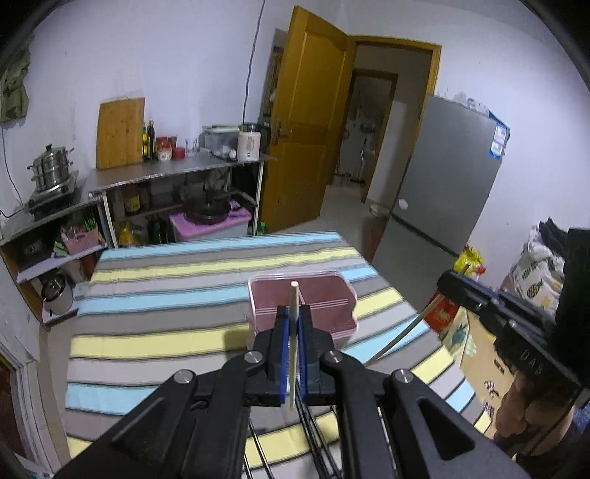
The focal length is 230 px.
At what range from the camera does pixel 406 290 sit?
4.265 ft

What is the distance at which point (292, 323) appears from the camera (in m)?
0.11

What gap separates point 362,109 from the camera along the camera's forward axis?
323.2 cm

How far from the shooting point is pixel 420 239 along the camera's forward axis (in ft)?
3.74

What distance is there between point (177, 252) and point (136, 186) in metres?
1.01

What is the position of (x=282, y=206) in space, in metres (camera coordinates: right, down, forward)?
(-0.078, -0.402, 1.918)

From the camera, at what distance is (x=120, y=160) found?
40.15 inches

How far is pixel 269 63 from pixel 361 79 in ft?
6.85

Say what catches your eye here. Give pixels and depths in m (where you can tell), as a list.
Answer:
- wooden chopstick (293,332)
- pink utensil caddy (325,306): 0.317 m
- striped table (155,295): 0.404 m

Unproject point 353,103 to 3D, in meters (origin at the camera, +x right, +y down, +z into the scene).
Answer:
(1.006, -2.454, 3.044)

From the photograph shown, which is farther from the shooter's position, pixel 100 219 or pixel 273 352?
pixel 100 219

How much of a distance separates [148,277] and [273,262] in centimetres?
30.9

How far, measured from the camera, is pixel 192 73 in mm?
1063

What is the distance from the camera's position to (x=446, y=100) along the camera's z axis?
757 mm

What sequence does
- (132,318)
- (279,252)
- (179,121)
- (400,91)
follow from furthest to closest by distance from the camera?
(400,91) > (179,121) > (279,252) > (132,318)

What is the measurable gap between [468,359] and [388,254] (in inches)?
32.24

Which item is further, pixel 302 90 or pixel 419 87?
pixel 419 87

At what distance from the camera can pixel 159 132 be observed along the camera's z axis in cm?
116.1
